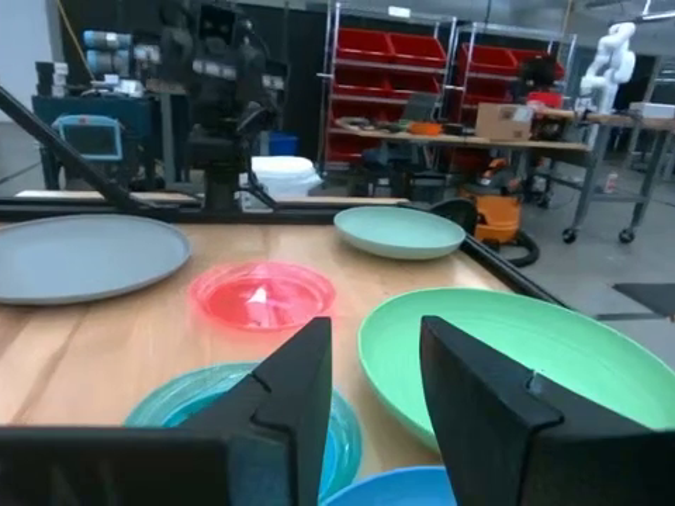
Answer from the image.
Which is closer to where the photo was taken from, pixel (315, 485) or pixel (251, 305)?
pixel (315, 485)
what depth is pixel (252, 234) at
around 0.697 m
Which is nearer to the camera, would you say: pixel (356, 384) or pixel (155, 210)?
pixel (356, 384)
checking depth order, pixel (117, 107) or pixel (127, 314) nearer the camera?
pixel (127, 314)
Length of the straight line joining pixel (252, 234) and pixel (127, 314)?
around 0.276 m
